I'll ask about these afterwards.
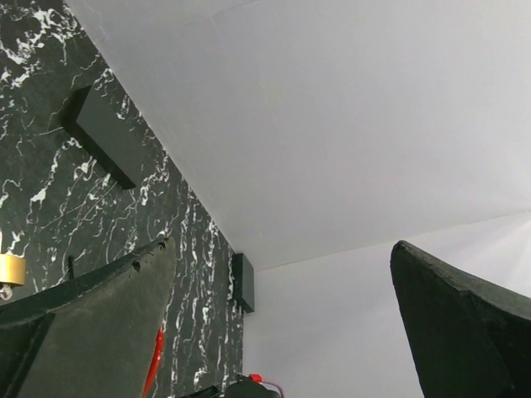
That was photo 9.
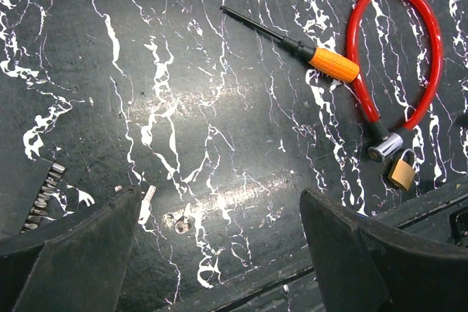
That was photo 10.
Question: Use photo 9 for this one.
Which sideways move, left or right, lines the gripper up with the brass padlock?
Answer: Left

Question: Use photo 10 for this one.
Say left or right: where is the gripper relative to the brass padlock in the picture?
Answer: Left

